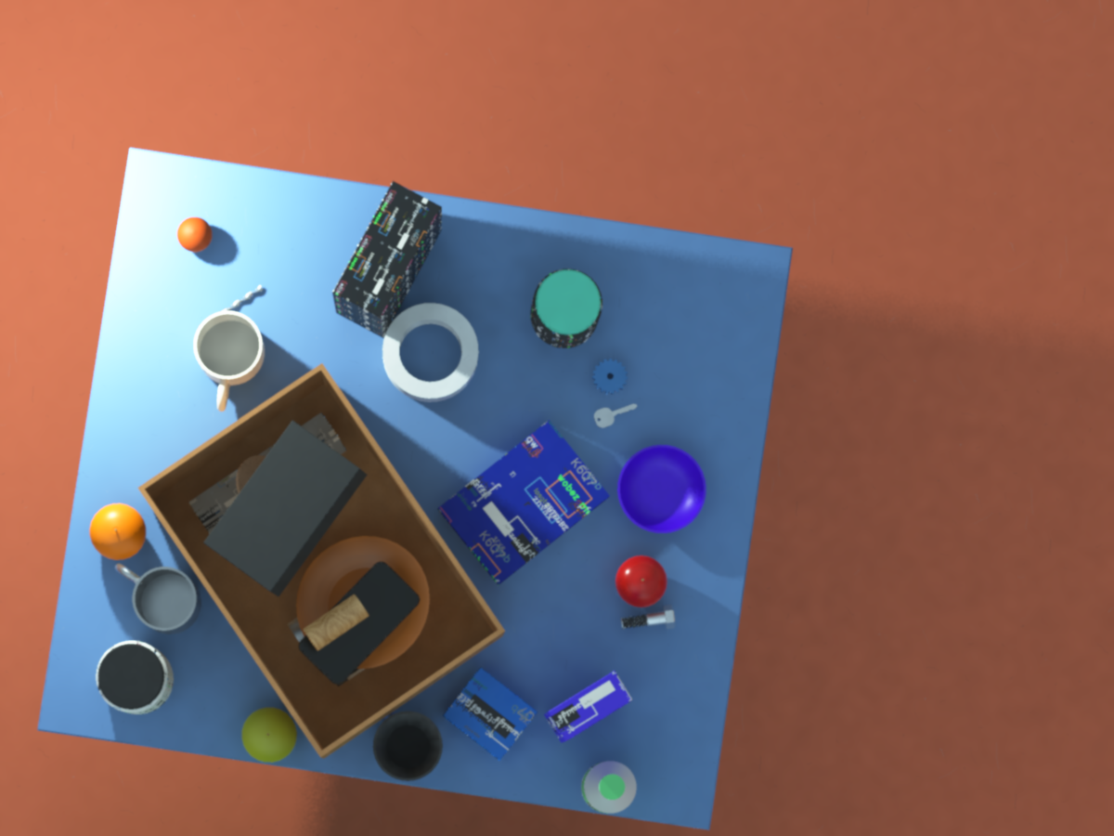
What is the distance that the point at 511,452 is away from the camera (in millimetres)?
4968

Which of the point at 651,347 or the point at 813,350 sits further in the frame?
the point at 813,350

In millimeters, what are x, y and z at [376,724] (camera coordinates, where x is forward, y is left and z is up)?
(4964, 217, -369)

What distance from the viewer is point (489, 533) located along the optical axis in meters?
4.958

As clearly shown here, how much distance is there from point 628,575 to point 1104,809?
3.373 ft

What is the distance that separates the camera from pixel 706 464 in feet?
16.421

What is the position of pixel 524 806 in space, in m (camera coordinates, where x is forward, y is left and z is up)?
(5.617, 0.045, -0.529)

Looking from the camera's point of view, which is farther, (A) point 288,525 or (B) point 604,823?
(B) point 604,823

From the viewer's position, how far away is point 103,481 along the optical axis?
16.338ft

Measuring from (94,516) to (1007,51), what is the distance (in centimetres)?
155.6

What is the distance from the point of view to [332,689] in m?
4.963

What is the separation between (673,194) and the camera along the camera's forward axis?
5.700 metres

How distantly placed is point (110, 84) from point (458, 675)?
3.815 feet

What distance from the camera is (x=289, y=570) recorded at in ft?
15.776

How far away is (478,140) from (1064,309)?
84.3 cm

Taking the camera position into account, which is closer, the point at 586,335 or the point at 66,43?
the point at 586,335

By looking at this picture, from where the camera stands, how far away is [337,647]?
486.5 cm
